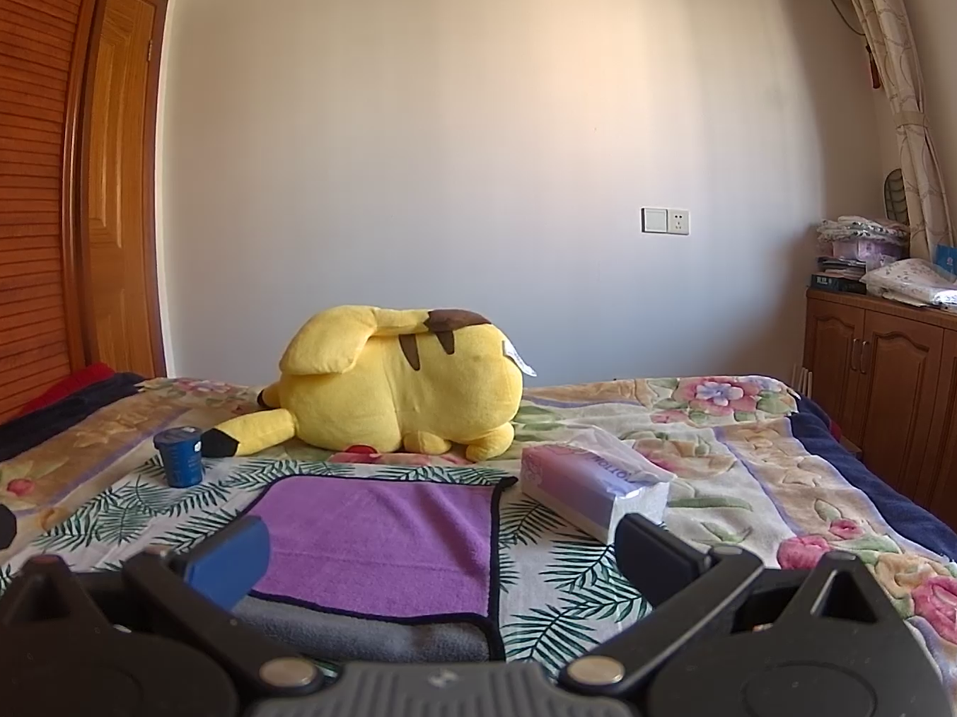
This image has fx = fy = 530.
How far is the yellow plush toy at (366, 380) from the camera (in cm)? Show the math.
Real size ≈ 20.8 cm
Opposite edges: (366, 445), (368, 307)
Apparent size = √((368 - 366)² + (445 - 307)²) = 138 px
Distance from the camera = focal length × real size / apparent size = 530 × 20.8 / 138 = 79.9 cm
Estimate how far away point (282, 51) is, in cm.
157.1
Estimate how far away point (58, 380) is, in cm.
84.3
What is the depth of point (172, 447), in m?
0.580
